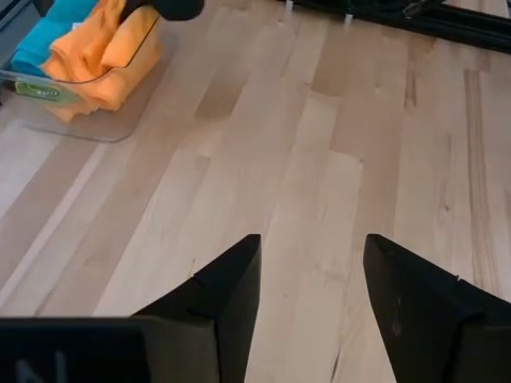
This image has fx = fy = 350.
Would you say the teal towel at (x=27, y=64) is left or right of the gripper?
[A] right [B] left
Answer: [B] left
Vertically, in the tool's frame, how far is it from the tool tip's line to the orange towel at (x=106, y=53)?
[A] 74 mm down [B] 74 mm up
Answer: [B] 74 mm up
Do we move right or left to line up with the orange towel at (x=106, y=53)?
[A] right [B] left
Answer: [B] left
Compute the up-down displacement of the teal towel at (x=27, y=64) from the gripper's pointing axis in the end effector's frame.
[A] 63 mm down [B] 63 mm up
Answer: [B] 63 mm up
